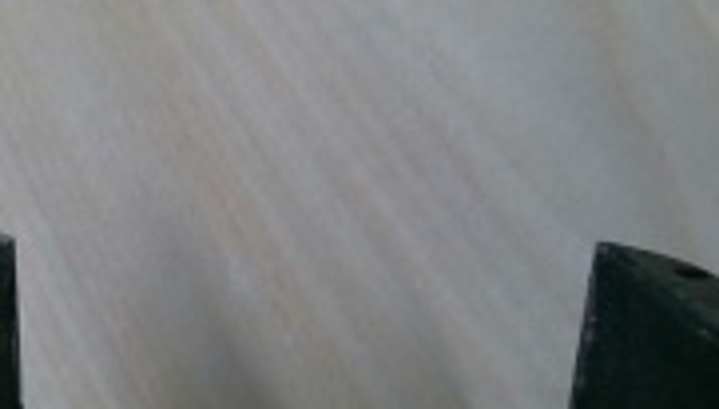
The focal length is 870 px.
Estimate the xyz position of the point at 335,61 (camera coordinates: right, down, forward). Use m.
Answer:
(-0.005, -0.024, 0.149)

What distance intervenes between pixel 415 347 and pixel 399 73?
0.05 metres

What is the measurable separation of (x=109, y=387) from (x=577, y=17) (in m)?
0.10

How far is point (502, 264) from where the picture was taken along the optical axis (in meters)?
0.14

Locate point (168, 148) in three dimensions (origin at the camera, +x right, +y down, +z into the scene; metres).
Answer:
(-0.032, -0.009, 0.142)

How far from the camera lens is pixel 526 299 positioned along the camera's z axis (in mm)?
144

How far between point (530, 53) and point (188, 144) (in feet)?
0.20

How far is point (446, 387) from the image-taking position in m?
0.14

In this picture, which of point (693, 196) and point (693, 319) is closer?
point (693, 319)

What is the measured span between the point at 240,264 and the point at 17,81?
0.05 meters

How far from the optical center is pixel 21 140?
0.14 metres

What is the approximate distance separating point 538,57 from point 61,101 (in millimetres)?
81

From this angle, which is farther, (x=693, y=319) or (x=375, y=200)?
(x=375, y=200)

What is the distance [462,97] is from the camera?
0.492 feet

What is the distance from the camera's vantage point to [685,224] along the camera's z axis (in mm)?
149

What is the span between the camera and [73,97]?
14.3 centimetres

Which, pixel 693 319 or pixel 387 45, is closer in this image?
pixel 693 319

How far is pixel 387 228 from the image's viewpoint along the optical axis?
0.471 feet

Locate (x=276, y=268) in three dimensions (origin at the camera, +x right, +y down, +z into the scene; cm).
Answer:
(-1.4, 1.0, 14.0)

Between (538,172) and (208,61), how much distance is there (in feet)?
0.19

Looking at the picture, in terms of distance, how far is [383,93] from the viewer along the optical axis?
14.8 cm
